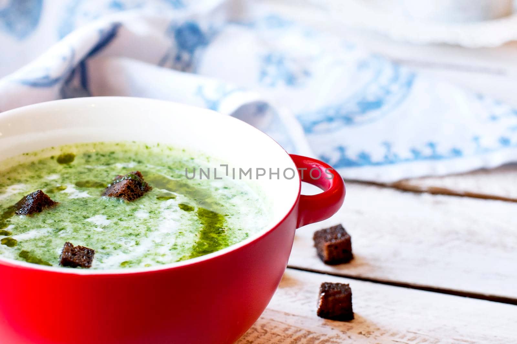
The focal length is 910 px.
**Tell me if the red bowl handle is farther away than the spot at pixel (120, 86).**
No.

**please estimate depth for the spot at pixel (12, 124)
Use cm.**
36.8

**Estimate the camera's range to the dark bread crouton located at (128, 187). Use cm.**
35.5

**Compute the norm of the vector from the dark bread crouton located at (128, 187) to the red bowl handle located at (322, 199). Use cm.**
7.9

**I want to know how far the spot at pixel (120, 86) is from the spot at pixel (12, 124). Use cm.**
15.8

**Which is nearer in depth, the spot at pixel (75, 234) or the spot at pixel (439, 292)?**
spot at pixel (75, 234)

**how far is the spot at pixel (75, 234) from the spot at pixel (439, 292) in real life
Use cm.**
15.8

